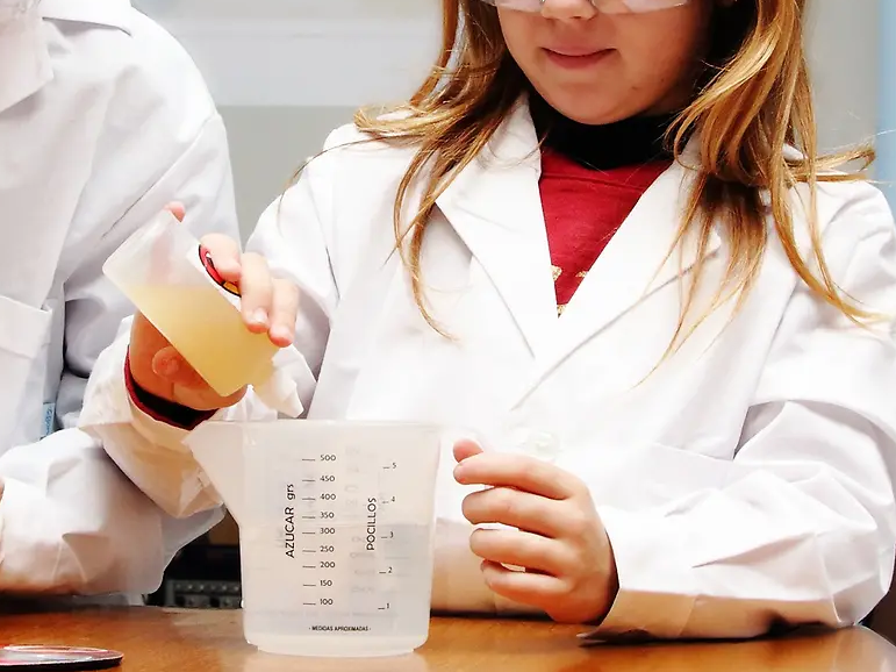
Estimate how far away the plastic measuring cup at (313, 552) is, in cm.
114.5
